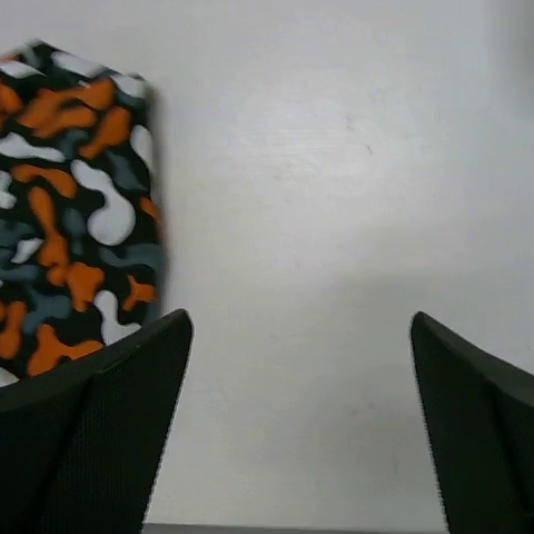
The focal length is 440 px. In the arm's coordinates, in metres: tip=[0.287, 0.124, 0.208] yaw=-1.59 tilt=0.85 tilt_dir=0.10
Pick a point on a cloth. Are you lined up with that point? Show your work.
Cloth: at (61, 249)
Going straight down, the gripper lands at: (343, 283)
Offset right in the picture ≈ -0.227 m
Offset up in the picture ≈ 0.026 m
Picture right, in the arm's axes = (cos(yaw), sin(yaw)) = (cos(-1.59), sin(-1.59)) = (-0.019, -1.000)
Picture up, in the arm's axes = (-sin(yaw), cos(yaw)) = (1.000, -0.019)
Move = offset right × picture right + offset up × picture up = -0.227 × (-0.019, -1.000) + 0.026 × (1.000, -0.019) = (0.030, 0.227) m
Target = tip + move = (0.287, 0.124) + (0.030, 0.227) = (0.317, 0.351) m
Distance to move = √(0.030² + 0.227²) = 0.229 m
Lined up (within 0.02 m)? 0.229 ≥ 0.02, so no
